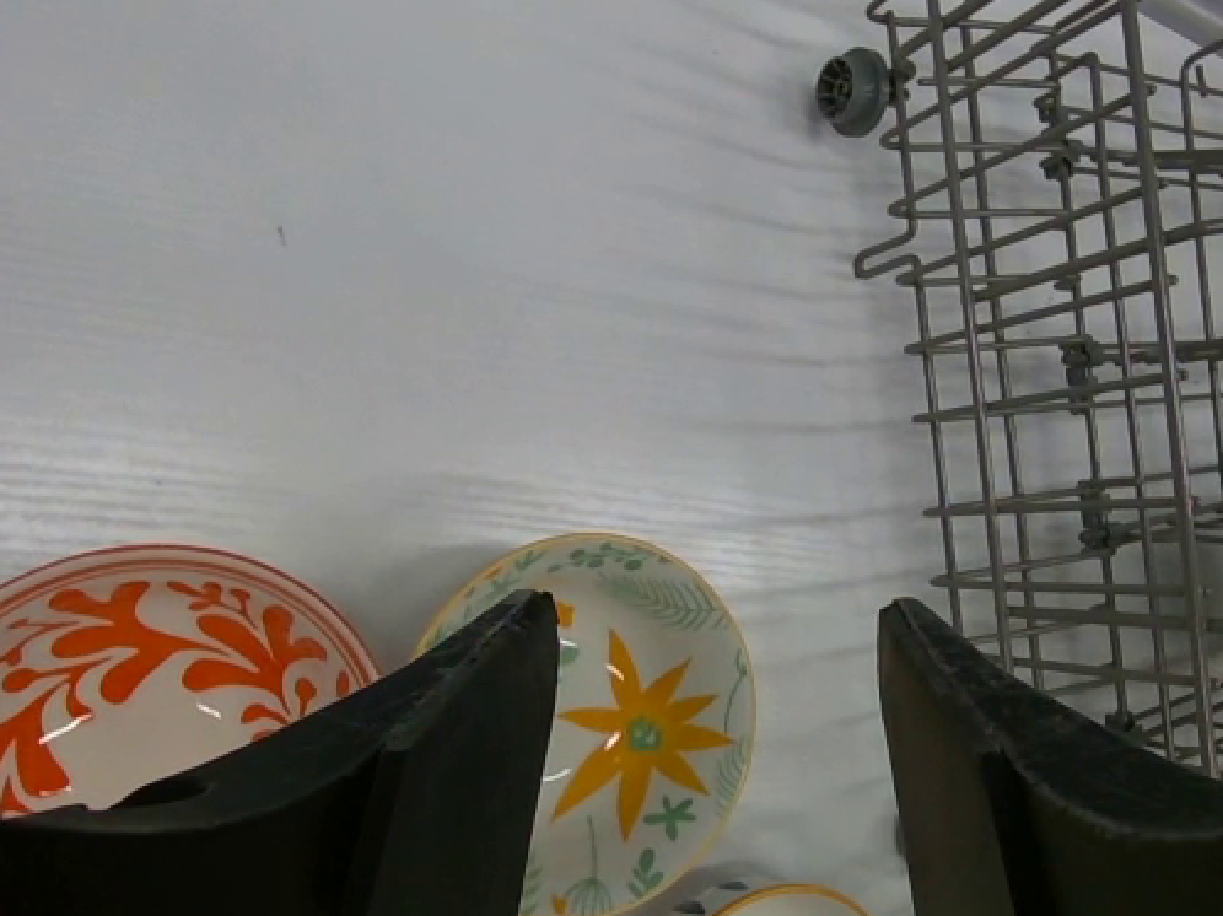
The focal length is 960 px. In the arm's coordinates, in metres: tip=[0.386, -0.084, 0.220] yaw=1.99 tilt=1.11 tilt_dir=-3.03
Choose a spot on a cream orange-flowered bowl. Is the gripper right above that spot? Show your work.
Cream orange-flowered bowl: at (121, 664)
Where the gripper would land: (419, 624)
Gap right in the image ≈ -0.083 m
Gap up in the image ≈ -0.012 m
Image right, in the arm's axes = (cos(yaw), sin(yaw)) = (cos(1.99), sin(1.99)) = (-0.407, 0.913)
Image up, in the arm's axes = (-sin(yaw), cos(yaw)) = (-0.913, -0.407)
Move = gap right · image right + gap up · image up = -0.083 · (-0.407, 0.913) + (-0.012) · (-0.913, -0.407) = (0.045, -0.071) m
Target = tip + move = (0.386, -0.084) + (0.045, -0.071) = (0.431, -0.155) m
Distance to move = √(0.045² + (-0.071)²) = 0.084 m
Lined up (within 0.02 m)? 0.084 ≥ 0.02, so no
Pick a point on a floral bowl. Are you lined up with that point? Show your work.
Floral bowl: at (656, 706)
Where the gripper would land: (419, 624)
Gap right in the image ≈ 0.081 m
Gap up in the image ≈ -0.030 m
Image right, in the arm's axes = (cos(yaw), sin(yaw)) = (cos(1.99), sin(1.99)) = (-0.407, 0.913)
Image up, in the arm's axes = (-sin(yaw), cos(yaw)) = (-0.913, -0.407)
Move = gap right · image right + gap up · image up = 0.081 · (-0.407, 0.913) + (-0.030) · (-0.913, -0.407) = (-0.006, 0.086) m
Target = tip + move = (0.386, -0.084) + (-0.006, 0.086) = (0.380, 0.002) m
Distance to move = √((-0.006)² + 0.086²) = 0.086 m
Lined up (within 0.02 m)? 0.086 ≥ 0.02, so no
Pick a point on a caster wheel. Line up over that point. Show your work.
Caster wheel: at (853, 84)
Where the gripper would land: (419, 624)
Gap right in the image ≈ 0.154 m
Gap up in the image ≈ 0.221 m
Image right, in the arm's axes = (cos(yaw), sin(yaw)) = (cos(1.99), sin(1.99)) = (-0.407, 0.913)
Image up, in the arm's axes = (-sin(yaw), cos(yaw)) = (-0.913, -0.407)
Move = gap right · image right + gap up · image up = 0.154 · (-0.407, 0.913) + 0.221 · (-0.913, -0.407) = (-0.264, 0.051) m
Target = tip + move = (0.386, -0.084) + (-0.264, 0.051) = (0.122, -0.033) m
Distance to move = √((-0.264)² + 0.051²) = 0.269 m
Lined up already (within 0.02 m)? 0.269 ≥ 0.02, so no
